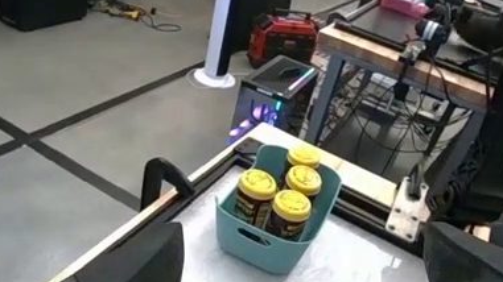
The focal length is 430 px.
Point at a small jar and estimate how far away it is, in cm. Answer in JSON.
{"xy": [256, 183], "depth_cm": 55.8}
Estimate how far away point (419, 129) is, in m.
2.653
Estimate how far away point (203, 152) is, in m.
2.284
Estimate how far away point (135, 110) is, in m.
2.489
